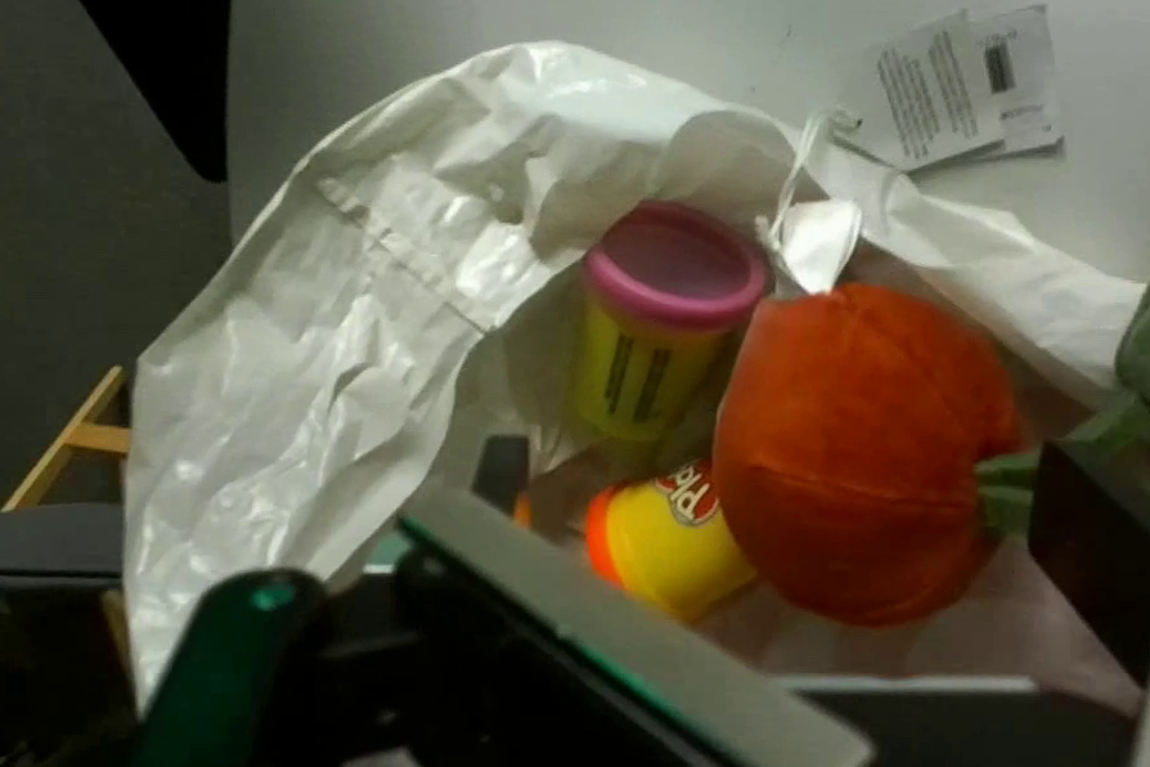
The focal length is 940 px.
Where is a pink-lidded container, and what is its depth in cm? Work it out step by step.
Location: (639, 371)
Opposite edges: (583, 286), (712, 368)
Apparent size = √((712 - 583)² + (368 - 286)²) = 153 px
Actual size ≈ 4.3 cm
Depth = focal length × actual size / apparent size = 940 × 4.3 / 153 = 26.4 cm
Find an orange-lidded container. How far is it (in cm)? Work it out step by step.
Location: (681, 545)
Opposite edges: (636, 484), (695, 619)
Apparent size = √((695 - 636)² + (619 - 484)²) = 147 px
Actual size ≈ 4.2 cm
Depth = focal length × actual size / apparent size = 940 × 4.2 / 147 = 26.9 cm
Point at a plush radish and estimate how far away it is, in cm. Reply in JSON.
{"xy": [861, 449], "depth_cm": 20.4}
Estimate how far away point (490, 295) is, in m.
0.246
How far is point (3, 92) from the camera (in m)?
2.225
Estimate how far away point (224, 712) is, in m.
0.084
